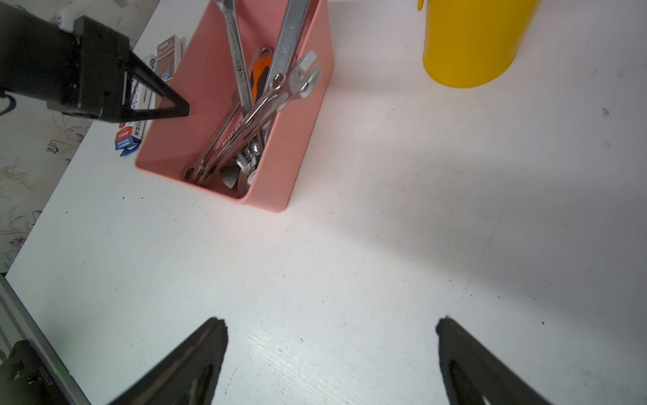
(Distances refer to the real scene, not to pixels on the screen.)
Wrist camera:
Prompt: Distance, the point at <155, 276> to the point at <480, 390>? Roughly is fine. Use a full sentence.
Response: The distance separating the point at <155, 276> and the point at <480, 390> is roughly 0.38 m.

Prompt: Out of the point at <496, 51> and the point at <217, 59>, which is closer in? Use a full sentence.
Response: Weighing the point at <496, 51> against the point at <217, 59> for camera distance, the nearer is the point at <496, 51>.

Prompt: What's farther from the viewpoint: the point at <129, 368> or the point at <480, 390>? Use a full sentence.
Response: Ranking the point at <129, 368> and the point at <480, 390> by depth, the farther comes out as the point at <129, 368>.

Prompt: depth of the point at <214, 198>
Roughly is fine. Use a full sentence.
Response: The camera is separated from the point at <214, 198> by 0.32 m.

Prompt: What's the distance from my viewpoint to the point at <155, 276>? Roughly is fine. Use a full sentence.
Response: The distance between the lens and the point at <155, 276> is 0.32 m.

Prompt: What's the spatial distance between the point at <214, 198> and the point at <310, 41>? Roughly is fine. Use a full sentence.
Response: Measured point to point, the point at <214, 198> and the point at <310, 41> are 0.22 m apart.

